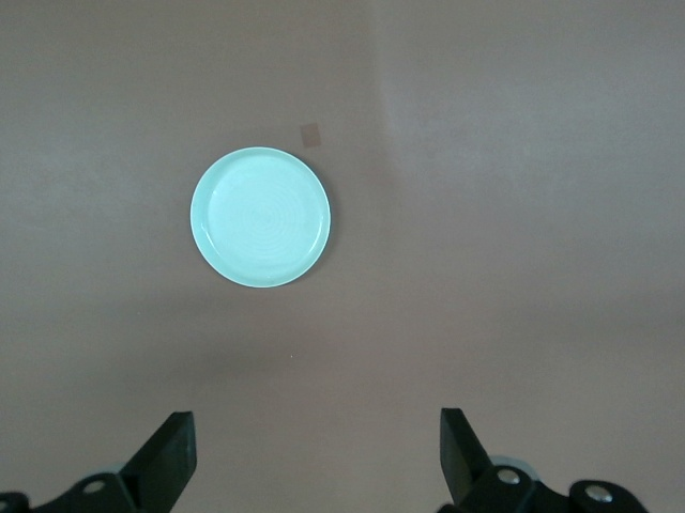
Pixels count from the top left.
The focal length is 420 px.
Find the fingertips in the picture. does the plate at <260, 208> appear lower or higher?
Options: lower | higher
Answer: higher
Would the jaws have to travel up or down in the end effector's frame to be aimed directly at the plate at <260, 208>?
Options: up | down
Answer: up
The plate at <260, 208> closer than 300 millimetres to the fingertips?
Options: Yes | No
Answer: No
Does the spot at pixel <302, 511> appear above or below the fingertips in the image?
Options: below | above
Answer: below
